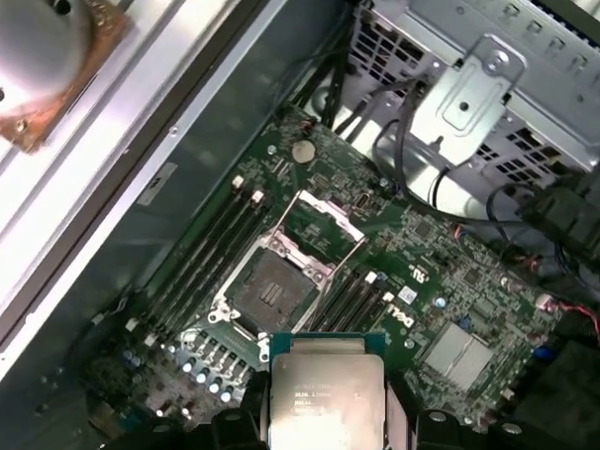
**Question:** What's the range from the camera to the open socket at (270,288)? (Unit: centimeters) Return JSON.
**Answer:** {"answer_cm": 33.6}

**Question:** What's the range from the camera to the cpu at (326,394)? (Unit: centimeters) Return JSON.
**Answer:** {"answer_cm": 14.5}

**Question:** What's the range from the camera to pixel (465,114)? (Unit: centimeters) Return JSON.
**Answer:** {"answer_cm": 26.0}

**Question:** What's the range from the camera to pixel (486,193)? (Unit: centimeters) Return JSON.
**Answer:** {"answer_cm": 35.4}

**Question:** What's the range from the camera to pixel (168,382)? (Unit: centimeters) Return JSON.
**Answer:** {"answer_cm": 33.6}

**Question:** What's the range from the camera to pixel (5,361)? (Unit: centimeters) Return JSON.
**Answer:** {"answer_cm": 18.9}

